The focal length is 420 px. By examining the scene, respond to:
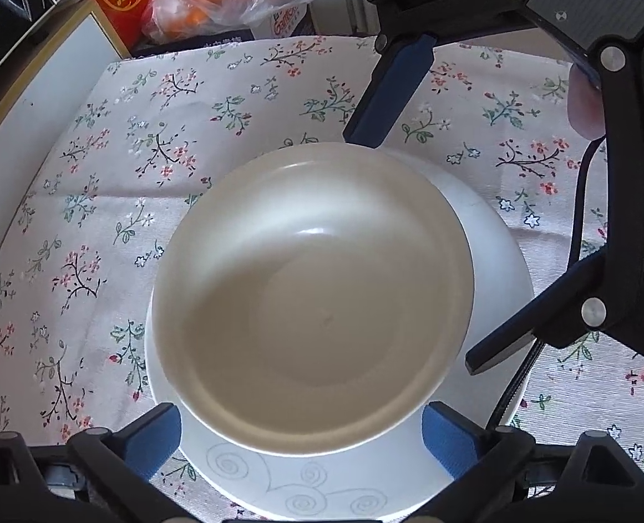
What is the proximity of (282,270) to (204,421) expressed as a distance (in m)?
0.063

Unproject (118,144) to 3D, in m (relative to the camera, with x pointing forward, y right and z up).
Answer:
(0.332, -0.181, 0.111)

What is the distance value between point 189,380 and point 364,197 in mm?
90

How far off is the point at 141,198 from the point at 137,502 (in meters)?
0.264

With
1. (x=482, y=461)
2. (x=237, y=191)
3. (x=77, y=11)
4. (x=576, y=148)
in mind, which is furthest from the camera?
(x=77, y=11)

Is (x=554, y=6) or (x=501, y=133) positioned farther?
(x=501, y=133)

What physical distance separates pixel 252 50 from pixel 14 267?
0.951 ft

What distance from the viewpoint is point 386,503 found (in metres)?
0.134

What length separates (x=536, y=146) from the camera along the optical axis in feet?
0.813

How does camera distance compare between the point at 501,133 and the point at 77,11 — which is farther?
the point at 77,11

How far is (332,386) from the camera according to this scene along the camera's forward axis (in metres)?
0.133

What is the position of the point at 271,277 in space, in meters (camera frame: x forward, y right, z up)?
(0.157, -0.019, -0.006)

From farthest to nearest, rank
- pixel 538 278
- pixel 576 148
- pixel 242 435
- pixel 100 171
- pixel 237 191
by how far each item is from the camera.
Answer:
1. pixel 100 171
2. pixel 576 148
3. pixel 538 278
4. pixel 237 191
5. pixel 242 435

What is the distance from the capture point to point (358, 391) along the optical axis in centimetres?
12.8

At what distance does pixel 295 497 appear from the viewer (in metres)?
0.144

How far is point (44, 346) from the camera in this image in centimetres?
24.6

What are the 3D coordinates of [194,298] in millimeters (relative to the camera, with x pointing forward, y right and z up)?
(147, -47, -13)

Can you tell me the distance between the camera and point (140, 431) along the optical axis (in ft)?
0.336

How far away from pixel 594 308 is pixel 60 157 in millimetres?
433

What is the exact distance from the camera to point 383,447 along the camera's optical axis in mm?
160

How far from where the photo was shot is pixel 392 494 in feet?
0.449

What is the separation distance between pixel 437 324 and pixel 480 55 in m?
0.280

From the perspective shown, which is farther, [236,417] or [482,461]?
[236,417]
